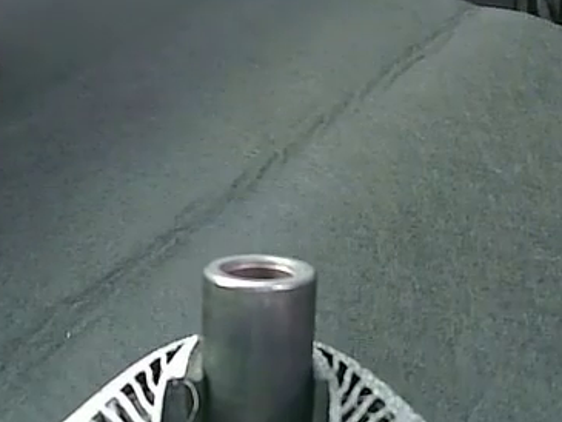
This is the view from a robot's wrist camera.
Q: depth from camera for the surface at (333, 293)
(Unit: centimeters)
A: 28.5 cm
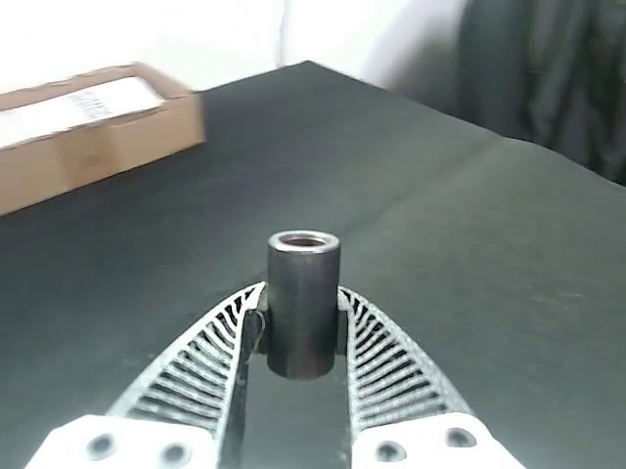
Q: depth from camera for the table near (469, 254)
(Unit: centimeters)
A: 31.7 cm
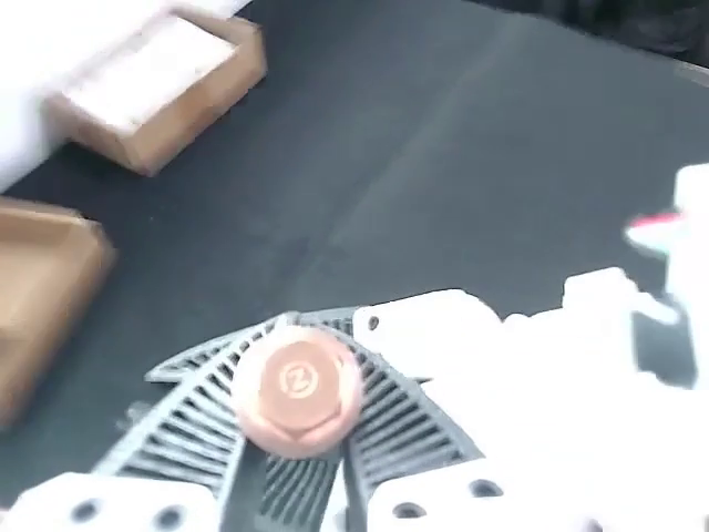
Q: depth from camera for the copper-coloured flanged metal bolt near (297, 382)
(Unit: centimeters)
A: 9.1 cm
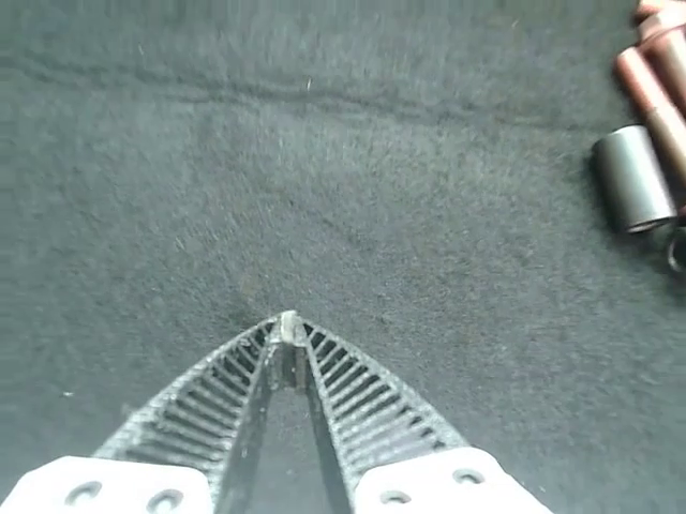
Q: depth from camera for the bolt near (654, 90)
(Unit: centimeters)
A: 17.7 cm
